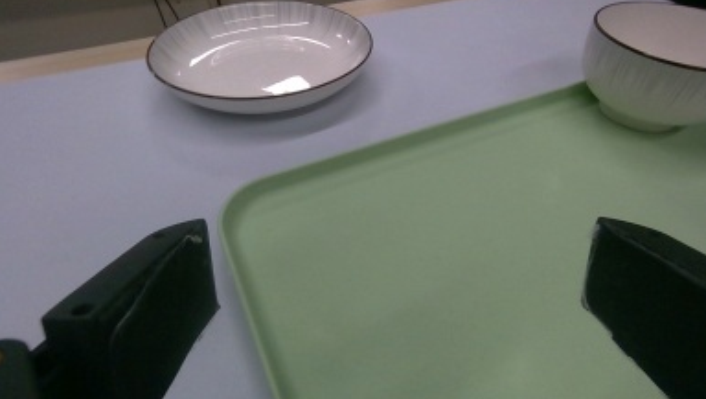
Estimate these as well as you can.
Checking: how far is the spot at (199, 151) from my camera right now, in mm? 282 millimeters
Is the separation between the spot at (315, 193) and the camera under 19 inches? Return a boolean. True
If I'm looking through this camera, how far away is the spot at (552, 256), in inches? 9 inches
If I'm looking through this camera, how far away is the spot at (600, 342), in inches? 7 inches
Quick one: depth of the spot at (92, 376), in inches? 2 inches
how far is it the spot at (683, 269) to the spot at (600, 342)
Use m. 0.15 meters
